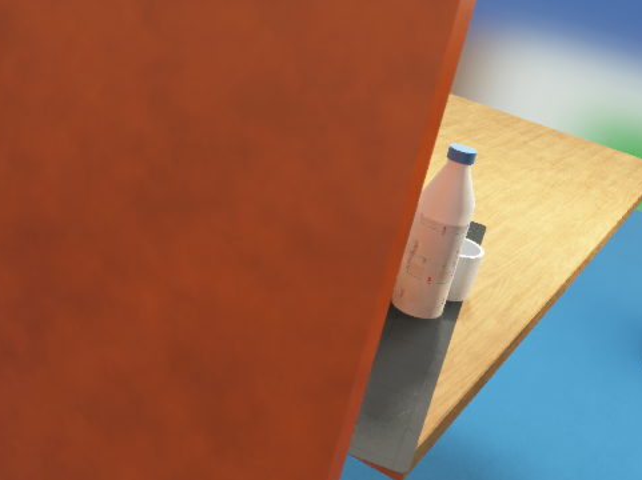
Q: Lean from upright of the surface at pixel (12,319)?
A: 0°.
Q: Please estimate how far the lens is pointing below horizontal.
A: 22°.
